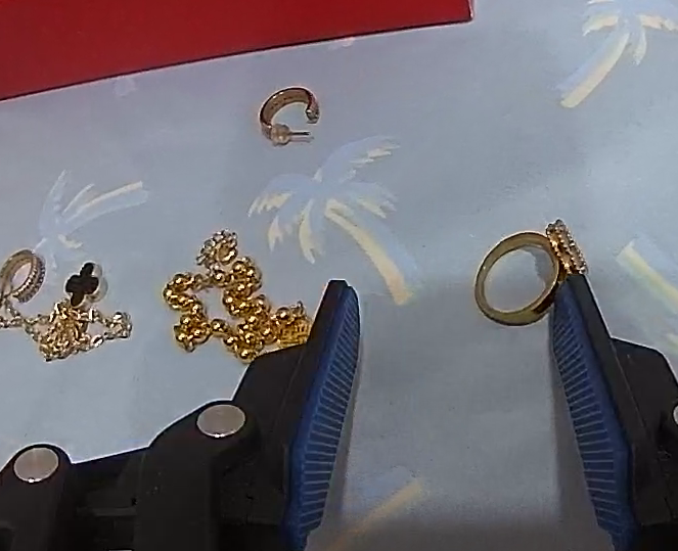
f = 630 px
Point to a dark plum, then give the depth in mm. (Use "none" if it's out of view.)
none
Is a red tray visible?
yes
